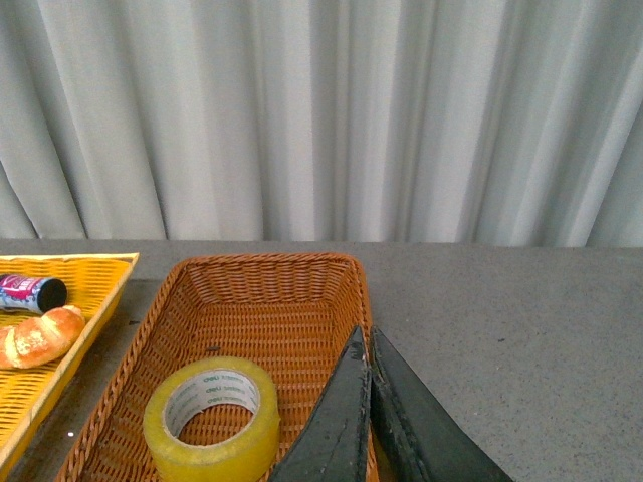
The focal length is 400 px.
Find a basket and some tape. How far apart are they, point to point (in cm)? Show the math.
Basket: pixel (284, 311), depth: about 52.7 cm
Tape: pixel (211, 382), depth: about 38.0 cm
Gap across the image: about 7.1 cm
Depth gap = 52.7 - 38.0 = 14.7 cm
Straight-line distance = sqrt(gap across the image^2 + depth gap^2) = sqrt(7.1^2 + 14.7^2) = 16.3 cm
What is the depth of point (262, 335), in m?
0.487
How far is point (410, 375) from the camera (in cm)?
7.9
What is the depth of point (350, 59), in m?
0.598
